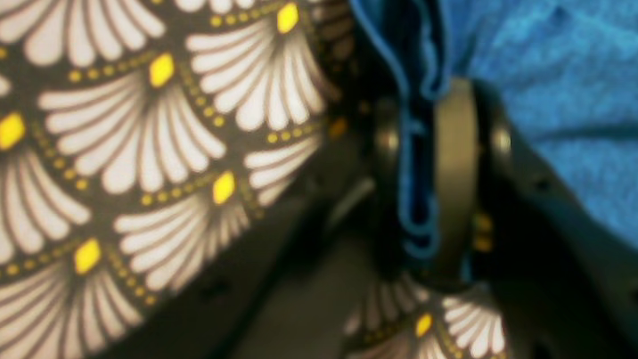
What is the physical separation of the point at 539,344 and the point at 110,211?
0.287 ft

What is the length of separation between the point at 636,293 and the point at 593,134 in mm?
68

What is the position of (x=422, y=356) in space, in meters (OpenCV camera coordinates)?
(0.027, 0.046, 0.125)

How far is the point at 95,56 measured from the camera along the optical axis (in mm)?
106

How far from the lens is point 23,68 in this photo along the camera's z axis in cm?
10.4

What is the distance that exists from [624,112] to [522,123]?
0.029m

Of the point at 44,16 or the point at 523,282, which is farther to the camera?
the point at 44,16

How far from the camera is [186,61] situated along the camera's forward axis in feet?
0.356

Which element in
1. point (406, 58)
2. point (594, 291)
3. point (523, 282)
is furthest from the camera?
point (406, 58)

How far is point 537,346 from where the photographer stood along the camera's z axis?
0.257 feet

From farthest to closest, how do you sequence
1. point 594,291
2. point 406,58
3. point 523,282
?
point 406,58 > point 523,282 > point 594,291

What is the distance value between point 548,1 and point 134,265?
0.112 m

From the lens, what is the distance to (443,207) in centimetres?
9.4

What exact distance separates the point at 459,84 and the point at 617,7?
5.5 centimetres

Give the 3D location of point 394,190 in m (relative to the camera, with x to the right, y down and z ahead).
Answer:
(0.015, 0.002, 0.096)

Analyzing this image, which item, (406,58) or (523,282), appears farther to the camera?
(406,58)

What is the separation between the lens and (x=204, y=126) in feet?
0.365

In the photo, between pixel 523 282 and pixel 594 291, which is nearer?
pixel 594 291

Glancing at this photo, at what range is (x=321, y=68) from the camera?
113mm

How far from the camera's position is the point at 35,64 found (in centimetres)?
10.4

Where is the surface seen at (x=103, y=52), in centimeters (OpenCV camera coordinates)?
(-4.1, -2.6, 10.6)

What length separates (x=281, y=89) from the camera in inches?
4.43

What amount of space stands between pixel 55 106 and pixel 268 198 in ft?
0.146
